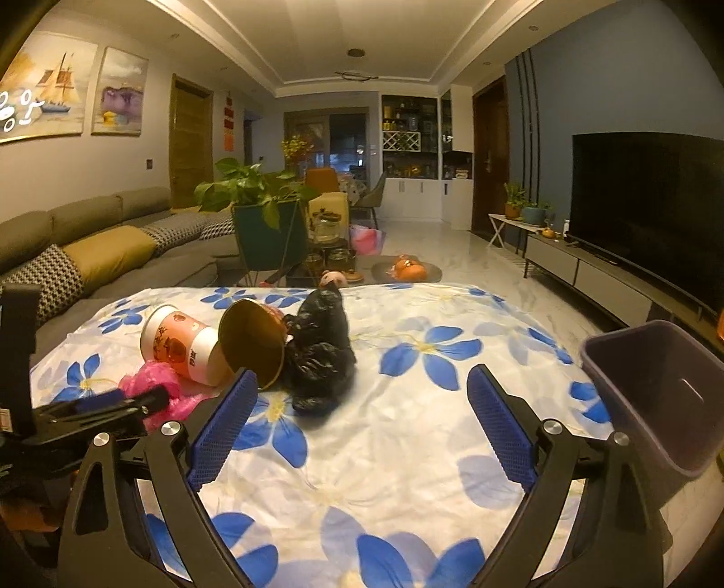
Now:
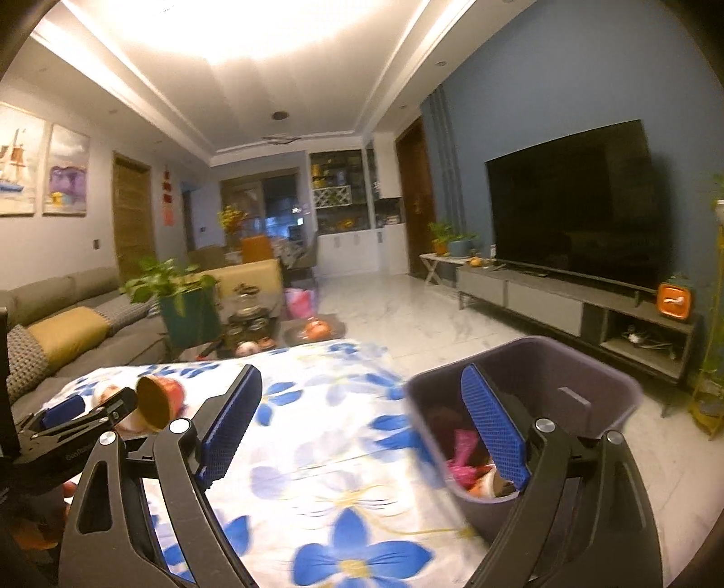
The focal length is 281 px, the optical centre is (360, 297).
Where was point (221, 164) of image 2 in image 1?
[288, 96]
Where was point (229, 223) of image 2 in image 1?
[293, 153]
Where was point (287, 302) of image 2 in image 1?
[351, 238]
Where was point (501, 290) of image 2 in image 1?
[572, 267]
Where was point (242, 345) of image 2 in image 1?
[328, 274]
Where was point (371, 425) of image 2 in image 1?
[571, 393]
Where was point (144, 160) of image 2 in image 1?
[206, 85]
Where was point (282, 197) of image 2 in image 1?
[346, 136]
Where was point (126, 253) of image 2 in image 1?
[180, 175]
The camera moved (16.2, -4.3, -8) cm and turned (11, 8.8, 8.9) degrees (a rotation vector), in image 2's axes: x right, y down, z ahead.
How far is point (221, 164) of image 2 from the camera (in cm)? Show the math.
Match in image 1: (288, 96)
Lens distortion: too large to triangulate
Depth by eye ≈ 420.3 cm
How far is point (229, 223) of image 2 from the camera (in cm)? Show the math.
Match in image 1: (293, 153)
Lens distortion: too large to triangulate
Depth by eye ≈ 346.0 cm
